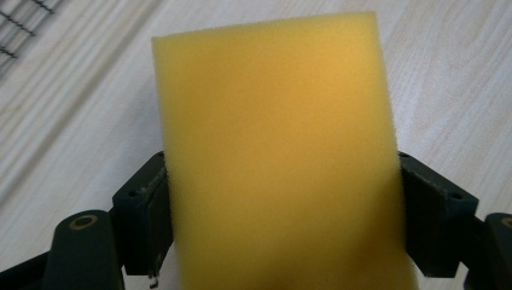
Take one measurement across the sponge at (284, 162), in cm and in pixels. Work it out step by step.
Actual size: about 6.8 cm
Opposite edges: (169, 176), (395, 149)
Apparent size = sqrt((395 - 169)^2 + (176 - 149)^2) = 228 px
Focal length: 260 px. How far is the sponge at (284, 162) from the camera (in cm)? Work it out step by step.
Depth = focal length * actual size / apparent size = 260 * 6.8 / 228 = 7.8 cm
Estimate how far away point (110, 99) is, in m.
0.125
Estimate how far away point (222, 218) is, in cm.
7.4
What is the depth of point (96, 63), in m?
0.126
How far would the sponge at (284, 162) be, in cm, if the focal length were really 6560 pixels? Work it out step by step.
Depth = focal length * actual size / apparent size = 6560 * 6.8 / 228 = 195.6 cm
